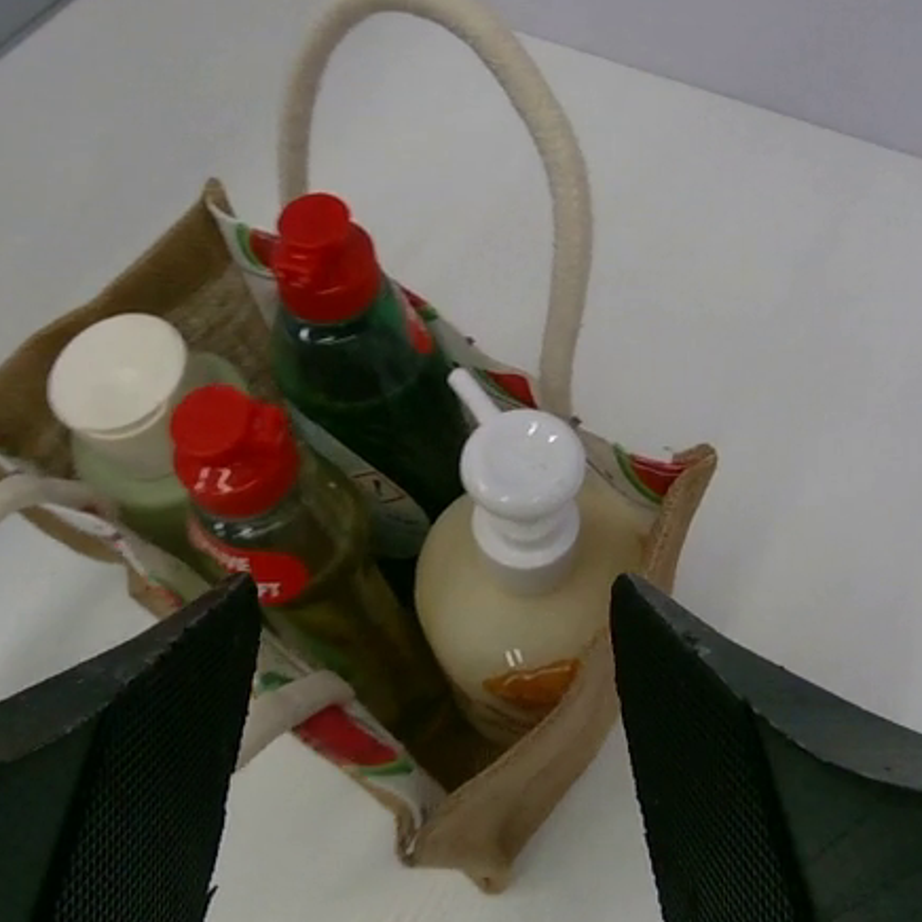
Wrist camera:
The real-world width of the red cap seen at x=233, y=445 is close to 0.028 m.
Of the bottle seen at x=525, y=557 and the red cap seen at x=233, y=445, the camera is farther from the bottle.
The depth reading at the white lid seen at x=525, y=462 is 0.203 m.
